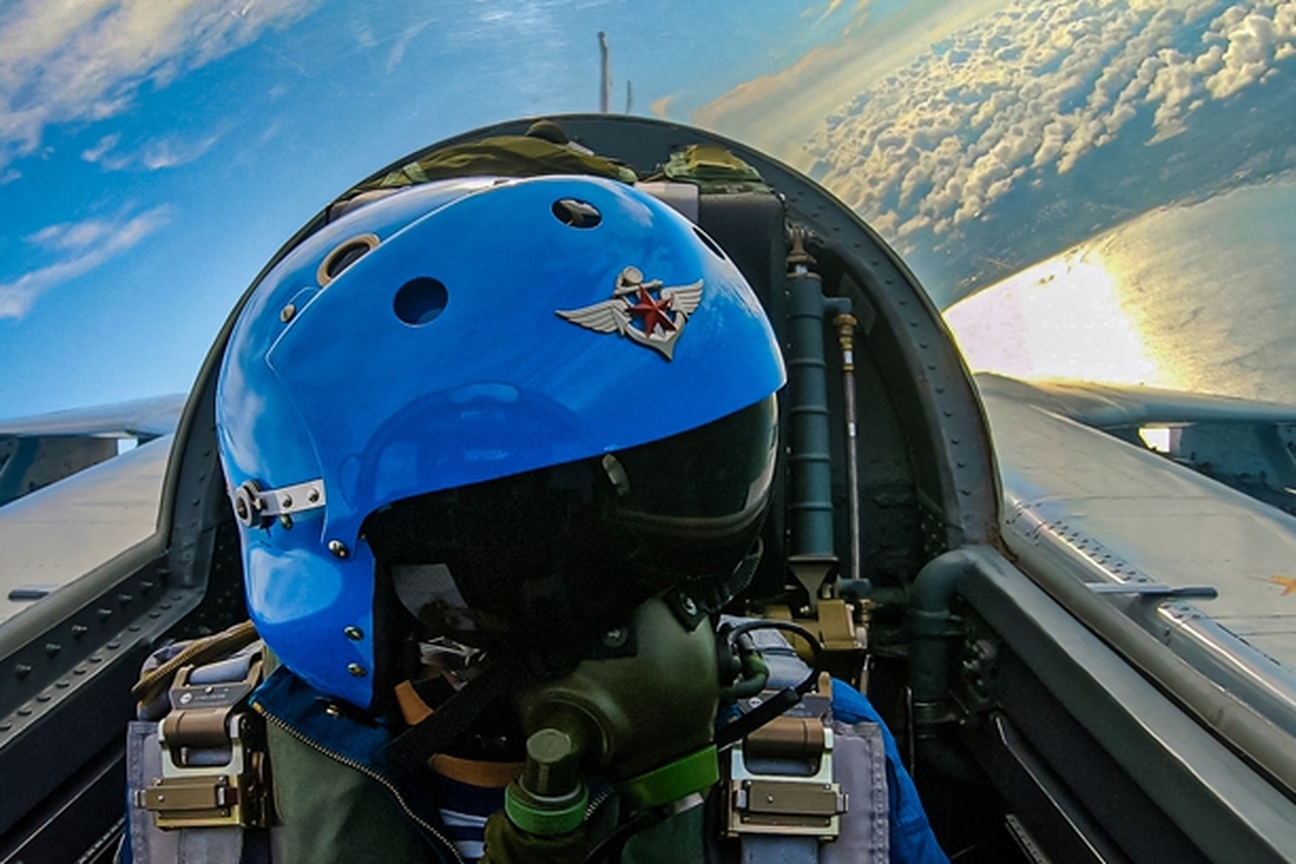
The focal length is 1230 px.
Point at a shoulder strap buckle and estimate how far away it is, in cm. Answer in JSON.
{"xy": [210, 750], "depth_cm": 64.4}
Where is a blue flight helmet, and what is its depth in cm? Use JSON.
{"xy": [478, 383], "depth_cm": 55.0}
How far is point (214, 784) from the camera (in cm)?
62.8
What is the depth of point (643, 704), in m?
0.530
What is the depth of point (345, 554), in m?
0.568
